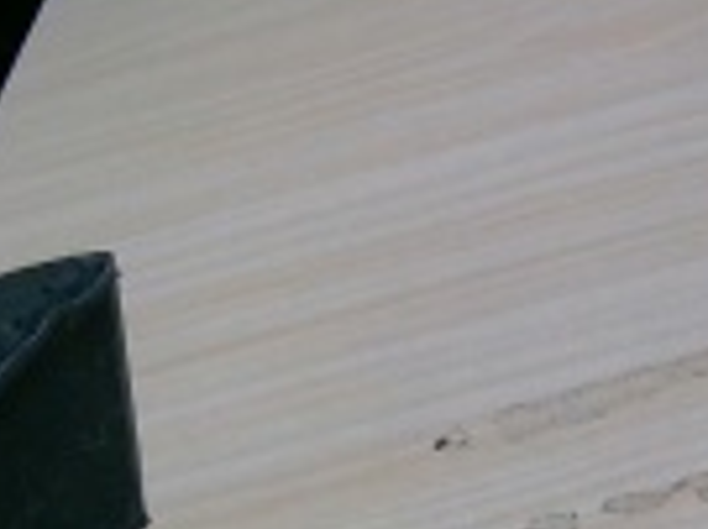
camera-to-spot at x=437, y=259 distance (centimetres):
24.6
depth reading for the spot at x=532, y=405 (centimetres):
20.2
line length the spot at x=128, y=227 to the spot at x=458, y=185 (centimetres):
8.6
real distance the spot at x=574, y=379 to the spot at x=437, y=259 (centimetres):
5.3
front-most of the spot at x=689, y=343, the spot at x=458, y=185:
spot at x=689, y=343
